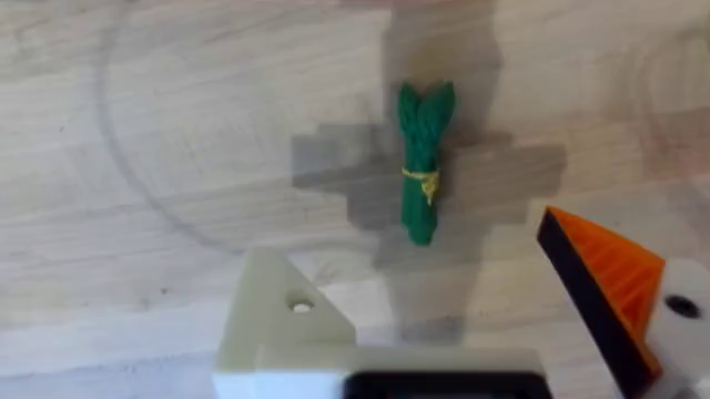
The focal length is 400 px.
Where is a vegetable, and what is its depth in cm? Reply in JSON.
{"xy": [423, 163], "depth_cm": 25.2}
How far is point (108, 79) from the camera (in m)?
0.255
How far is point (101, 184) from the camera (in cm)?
28.4
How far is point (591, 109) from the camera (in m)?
0.259
